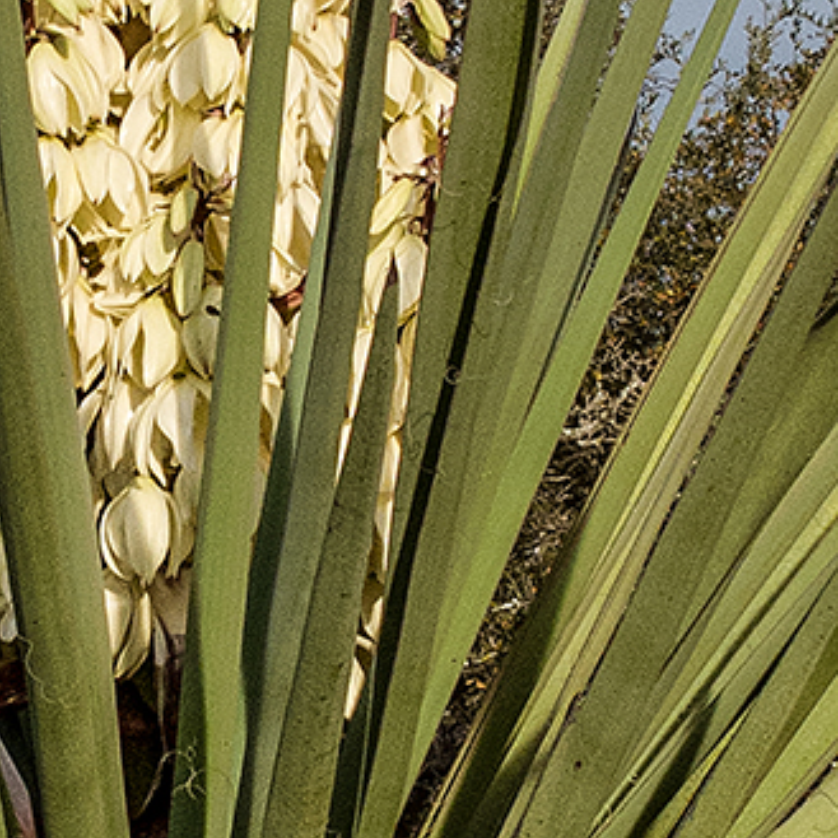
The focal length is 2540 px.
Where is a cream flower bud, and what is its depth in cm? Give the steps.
Pixel: (138, 531)
Edge pixels: (128, 579), (143, 480)
Size in the image = sqrt((143 - 128)^2 + (579 - 480)^2) = 100 px
Actual size ≈ 4.8 cm
Distance = focal length * actual size / size in the image = 2540 * 4.8 / 100 = 121.9 cm
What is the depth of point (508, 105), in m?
0.95
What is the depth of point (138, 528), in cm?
121.1
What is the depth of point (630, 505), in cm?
123.3
